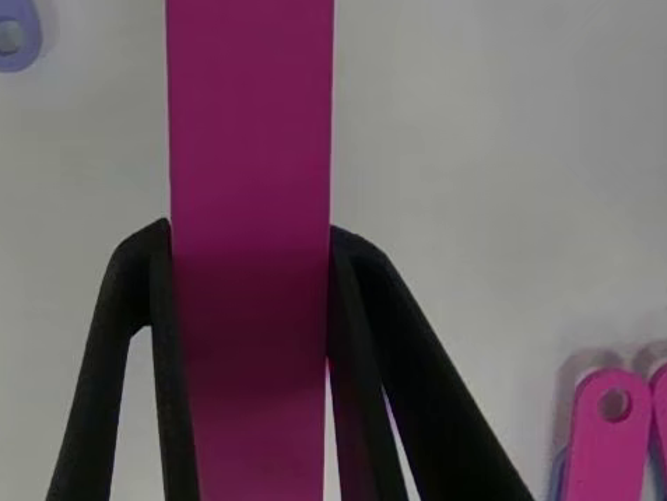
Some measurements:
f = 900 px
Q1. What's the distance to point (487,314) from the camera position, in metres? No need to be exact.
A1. 0.25 metres

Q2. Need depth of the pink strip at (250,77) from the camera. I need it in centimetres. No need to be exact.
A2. 11 centimetres

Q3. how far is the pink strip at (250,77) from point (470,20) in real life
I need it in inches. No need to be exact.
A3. 6 inches

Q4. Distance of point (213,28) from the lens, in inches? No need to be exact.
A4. 4 inches

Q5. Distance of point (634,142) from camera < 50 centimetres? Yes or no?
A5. yes

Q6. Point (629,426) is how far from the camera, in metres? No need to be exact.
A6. 0.25 metres

